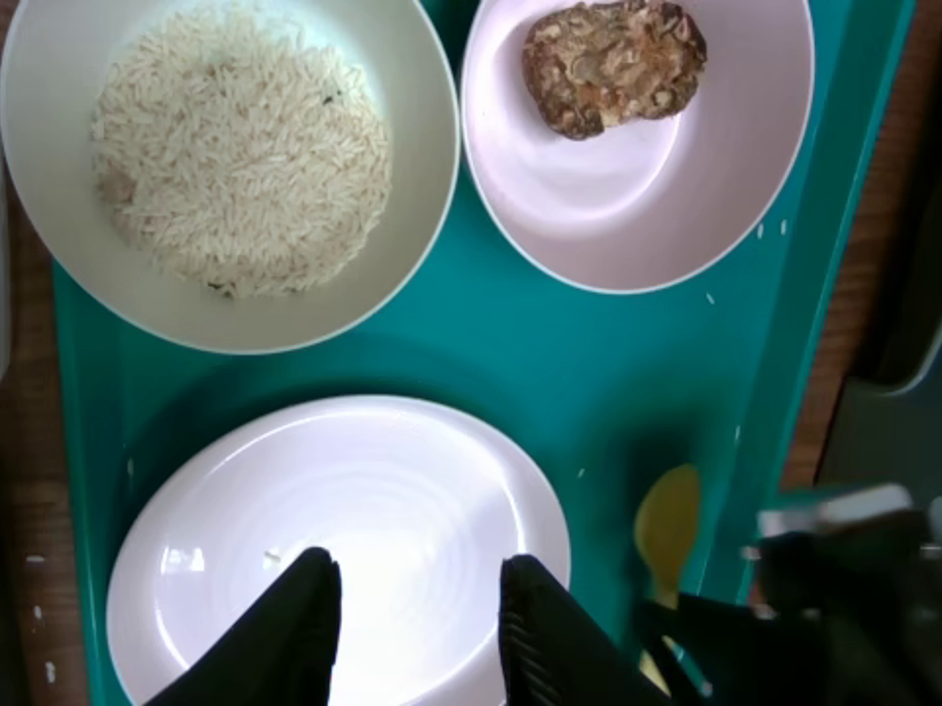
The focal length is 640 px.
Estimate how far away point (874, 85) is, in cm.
24.7
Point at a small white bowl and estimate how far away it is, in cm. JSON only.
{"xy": [623, 206], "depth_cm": 24.5}
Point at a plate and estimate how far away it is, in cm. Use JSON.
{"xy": [383, 479], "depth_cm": 26.0}
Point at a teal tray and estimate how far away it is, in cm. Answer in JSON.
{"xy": [640, 383], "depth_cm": 28.0}
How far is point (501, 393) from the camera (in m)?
0.265
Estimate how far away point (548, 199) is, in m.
0.238
